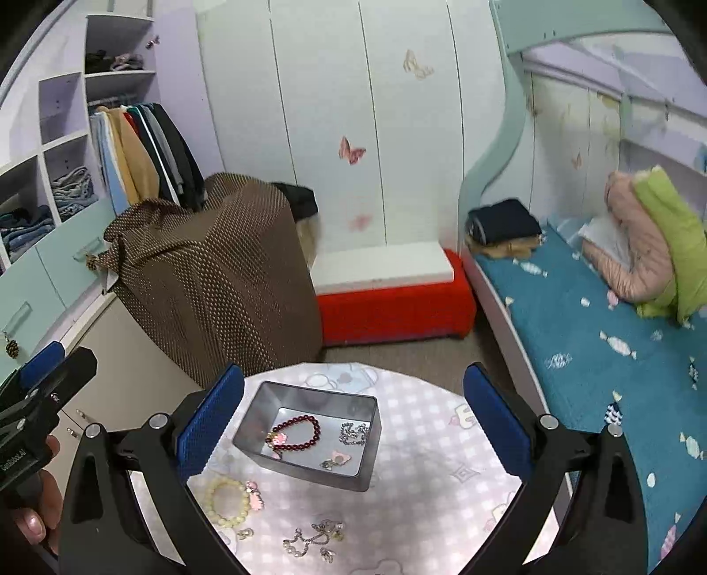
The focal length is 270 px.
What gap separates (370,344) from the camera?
1338 millimetres

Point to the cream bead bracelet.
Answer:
(227, 501)

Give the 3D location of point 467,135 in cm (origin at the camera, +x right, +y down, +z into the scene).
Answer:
(52.1, -69.6, 102.4)

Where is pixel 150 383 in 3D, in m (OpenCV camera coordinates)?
(-0.728, 0.343, 0.738)

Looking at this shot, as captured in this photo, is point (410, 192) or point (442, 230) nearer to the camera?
point (410, 192)

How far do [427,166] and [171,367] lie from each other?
1388mm

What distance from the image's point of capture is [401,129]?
3.423 feet

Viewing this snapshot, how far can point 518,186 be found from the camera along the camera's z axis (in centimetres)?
112.0

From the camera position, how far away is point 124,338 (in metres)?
0.659

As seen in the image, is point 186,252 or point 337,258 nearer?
point 186,252

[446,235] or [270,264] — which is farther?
[446,235]

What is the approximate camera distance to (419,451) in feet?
0.882

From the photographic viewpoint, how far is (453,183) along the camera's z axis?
45.97 inches

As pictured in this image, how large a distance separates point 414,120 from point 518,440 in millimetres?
1252

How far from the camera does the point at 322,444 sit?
0.965 feet

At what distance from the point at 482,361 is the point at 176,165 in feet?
5.334

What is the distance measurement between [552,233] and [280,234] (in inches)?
51.91

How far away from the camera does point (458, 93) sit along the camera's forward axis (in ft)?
2.995

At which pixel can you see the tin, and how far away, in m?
[366, 459], 0.228 m
